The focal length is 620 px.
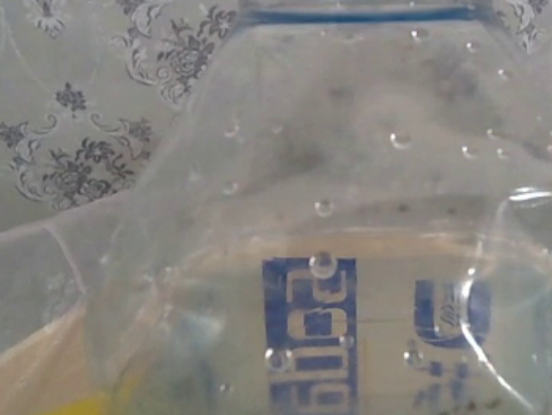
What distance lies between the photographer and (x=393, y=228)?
63 mm

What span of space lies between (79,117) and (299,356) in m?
0.242

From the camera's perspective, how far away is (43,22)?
0.244 metres

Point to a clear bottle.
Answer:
(381, 271)

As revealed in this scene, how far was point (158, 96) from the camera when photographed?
27.4 centimetres

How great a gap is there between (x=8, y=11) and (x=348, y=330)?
8.90 inches

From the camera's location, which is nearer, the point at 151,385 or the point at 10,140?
the point at 151,385

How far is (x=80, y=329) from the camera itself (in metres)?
0.171

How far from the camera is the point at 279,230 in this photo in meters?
0.063

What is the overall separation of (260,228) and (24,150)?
0.823 ft

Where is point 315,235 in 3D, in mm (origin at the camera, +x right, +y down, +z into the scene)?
(4, 3, 62)

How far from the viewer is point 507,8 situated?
0.257 metres

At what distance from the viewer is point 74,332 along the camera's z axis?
0.556ft

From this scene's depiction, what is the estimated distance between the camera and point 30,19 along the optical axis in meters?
0.243

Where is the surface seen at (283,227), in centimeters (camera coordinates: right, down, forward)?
(0.1, 0.2, 6.3)

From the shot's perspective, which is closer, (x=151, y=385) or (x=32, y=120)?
(x=151, y=385)

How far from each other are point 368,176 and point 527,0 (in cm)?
23.1

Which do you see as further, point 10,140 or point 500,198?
point 10,140
